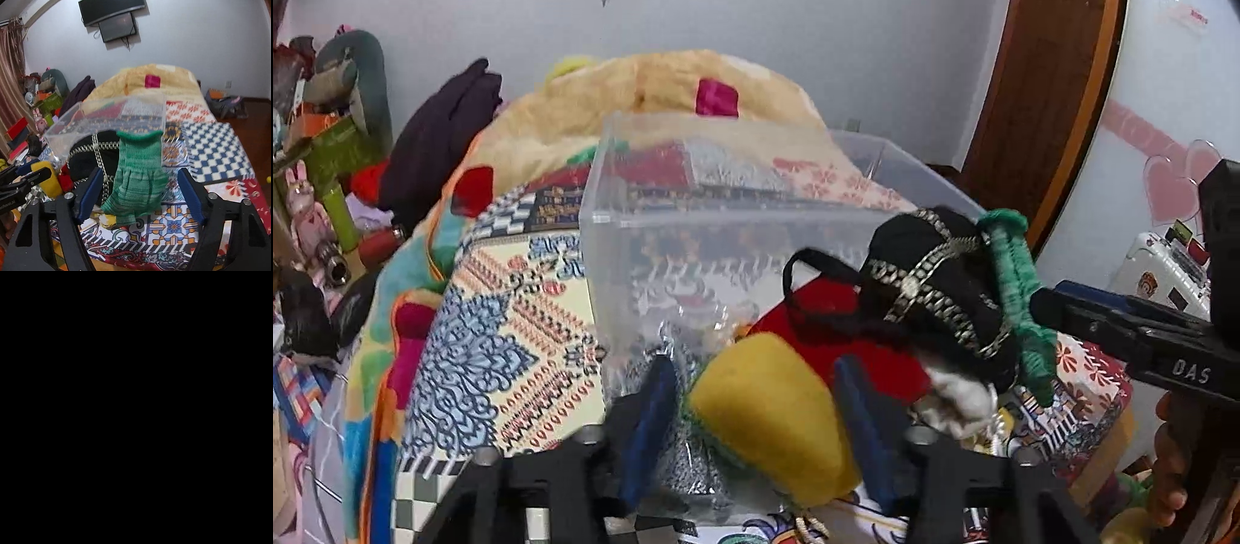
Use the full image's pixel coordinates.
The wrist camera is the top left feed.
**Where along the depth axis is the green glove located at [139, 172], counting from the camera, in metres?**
around 0.128 metres

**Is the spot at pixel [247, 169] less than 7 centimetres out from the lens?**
nope

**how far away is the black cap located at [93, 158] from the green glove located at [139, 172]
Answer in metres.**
around 0.065 metres

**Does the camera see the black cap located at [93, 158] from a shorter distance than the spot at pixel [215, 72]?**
yep

